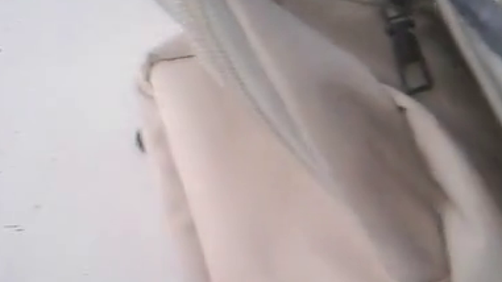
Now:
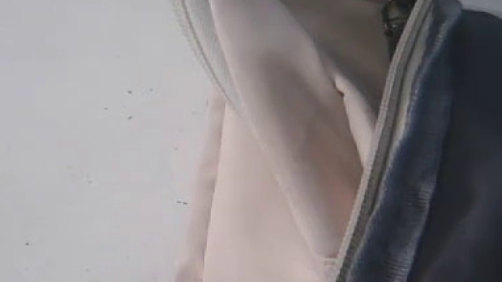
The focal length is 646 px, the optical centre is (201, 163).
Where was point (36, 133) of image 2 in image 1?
out of view
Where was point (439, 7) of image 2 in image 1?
moved
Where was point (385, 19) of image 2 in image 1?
moved
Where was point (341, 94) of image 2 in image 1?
moved
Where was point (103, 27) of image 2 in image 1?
out of view
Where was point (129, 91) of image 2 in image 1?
out of view
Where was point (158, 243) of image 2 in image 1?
out of view
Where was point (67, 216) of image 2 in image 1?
out of view
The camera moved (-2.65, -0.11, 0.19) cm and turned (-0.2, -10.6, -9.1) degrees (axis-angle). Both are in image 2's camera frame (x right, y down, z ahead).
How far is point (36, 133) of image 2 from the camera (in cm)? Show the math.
Match in image 1: out of view, so can't triangulate
Estimated depth ≈ 36.8 cm
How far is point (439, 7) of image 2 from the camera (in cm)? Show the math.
Match in image 1: it moved, so can't triangulate
Estimated depth ≈ 20.0 cm
